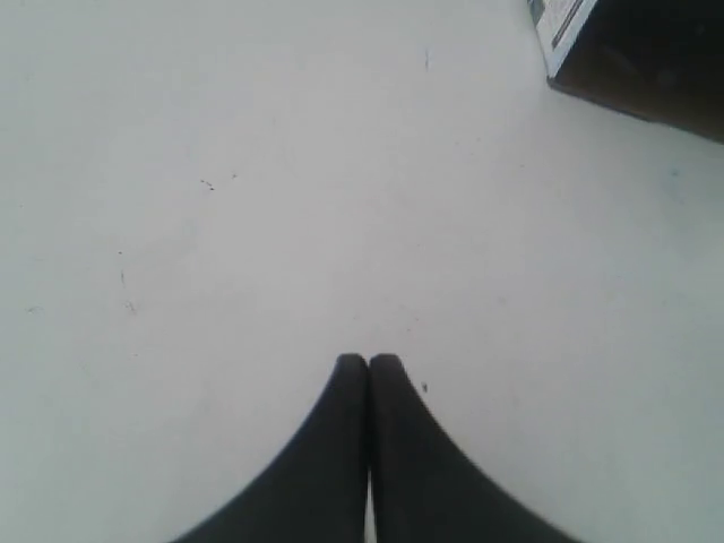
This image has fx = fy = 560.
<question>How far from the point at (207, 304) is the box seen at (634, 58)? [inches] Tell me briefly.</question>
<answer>About 15.6 in apart.</answer>
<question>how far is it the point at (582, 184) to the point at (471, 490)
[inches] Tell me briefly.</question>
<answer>About 13.8 in.</answer>
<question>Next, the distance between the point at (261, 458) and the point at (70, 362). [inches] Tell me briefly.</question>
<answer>My estimate is 3.0 in.</answer>
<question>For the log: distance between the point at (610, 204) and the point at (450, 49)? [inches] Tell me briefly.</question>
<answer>Best guess: 7.1 in.</answer>
